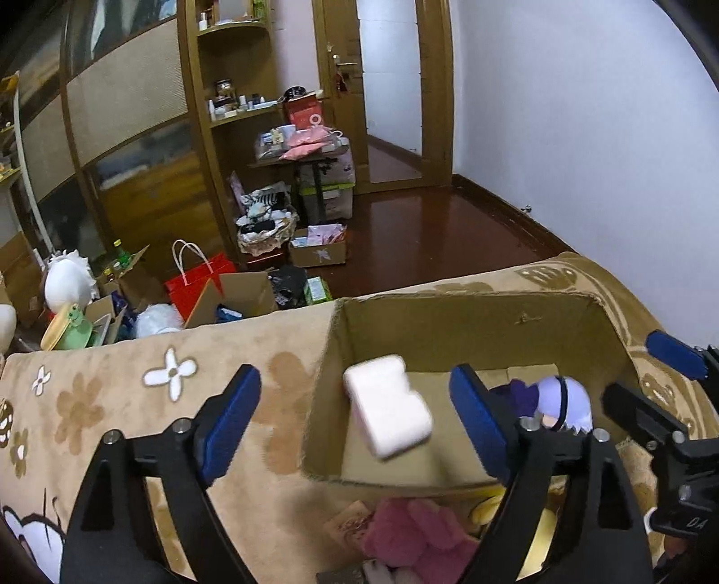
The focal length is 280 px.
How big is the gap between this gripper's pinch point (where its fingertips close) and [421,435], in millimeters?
107

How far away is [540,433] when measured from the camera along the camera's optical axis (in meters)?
0.061

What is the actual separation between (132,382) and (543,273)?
0.654 m

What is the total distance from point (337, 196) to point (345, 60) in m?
0.905

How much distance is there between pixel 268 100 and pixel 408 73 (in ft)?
3.253

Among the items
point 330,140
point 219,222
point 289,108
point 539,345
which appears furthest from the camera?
point 289,108

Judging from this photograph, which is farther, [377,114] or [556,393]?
[377,114]

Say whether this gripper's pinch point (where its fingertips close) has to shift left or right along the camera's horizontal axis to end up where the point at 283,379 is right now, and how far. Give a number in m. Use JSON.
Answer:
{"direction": "left", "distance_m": 0.080}

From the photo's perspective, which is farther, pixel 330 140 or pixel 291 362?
pixel 330 140

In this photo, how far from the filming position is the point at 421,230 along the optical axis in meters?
1.463

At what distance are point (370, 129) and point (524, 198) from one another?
107.8cm

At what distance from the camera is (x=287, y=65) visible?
1.162 metres

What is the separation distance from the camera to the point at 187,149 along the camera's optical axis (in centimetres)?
93.7

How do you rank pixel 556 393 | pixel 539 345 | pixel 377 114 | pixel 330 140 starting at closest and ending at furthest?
pixel 556 393 → pixel 539 345 → pixel 330 140 → pixel 377 114

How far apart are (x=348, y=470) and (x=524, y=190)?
1626 millimetres

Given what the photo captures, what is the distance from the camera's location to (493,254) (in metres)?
1.267

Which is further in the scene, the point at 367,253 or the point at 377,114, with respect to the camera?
the point at 377,114

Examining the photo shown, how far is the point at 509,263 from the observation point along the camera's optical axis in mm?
1204

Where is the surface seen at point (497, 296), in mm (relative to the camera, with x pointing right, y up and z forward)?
(115, -2, 205)

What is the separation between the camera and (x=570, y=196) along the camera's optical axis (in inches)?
38.15

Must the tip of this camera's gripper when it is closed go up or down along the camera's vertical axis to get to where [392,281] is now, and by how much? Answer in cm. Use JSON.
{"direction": "up", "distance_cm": 8.4}

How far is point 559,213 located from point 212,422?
153.8 centimetres

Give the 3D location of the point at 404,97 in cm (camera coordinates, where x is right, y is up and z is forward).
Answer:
(32.4, 130.9, 149.2)

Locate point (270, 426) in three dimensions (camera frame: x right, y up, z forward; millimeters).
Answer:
(-86, -133, 246)

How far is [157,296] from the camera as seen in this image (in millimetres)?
976

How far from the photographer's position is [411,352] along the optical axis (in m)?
0.259

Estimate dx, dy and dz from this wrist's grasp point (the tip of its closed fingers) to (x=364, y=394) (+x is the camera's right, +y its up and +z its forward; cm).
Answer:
(0.7, -4.4, 7.7)
